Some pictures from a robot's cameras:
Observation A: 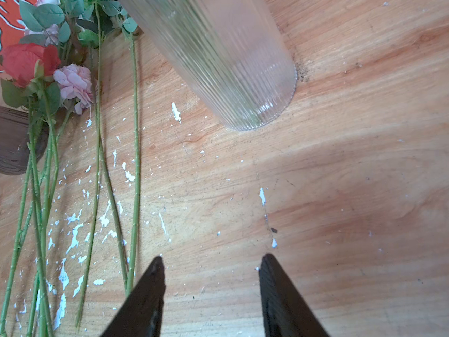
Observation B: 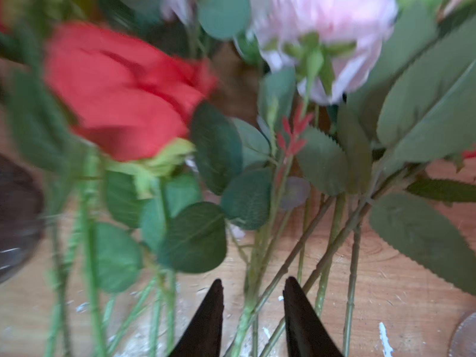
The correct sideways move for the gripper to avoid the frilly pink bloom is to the left.
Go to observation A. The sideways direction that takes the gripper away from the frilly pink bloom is right.
